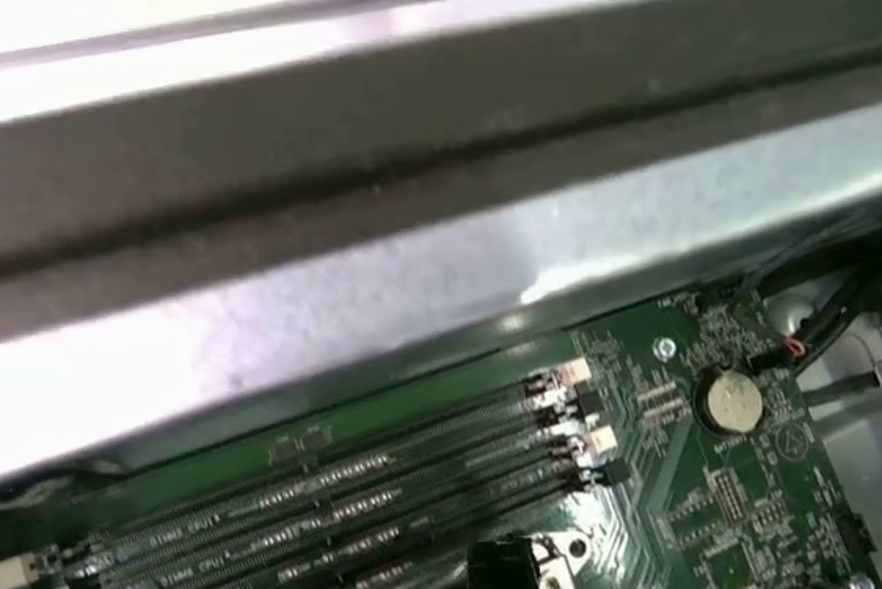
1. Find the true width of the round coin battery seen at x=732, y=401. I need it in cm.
2.2 cm wide.
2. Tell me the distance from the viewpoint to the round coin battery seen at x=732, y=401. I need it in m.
It's roughly 0.200 m from the lens.
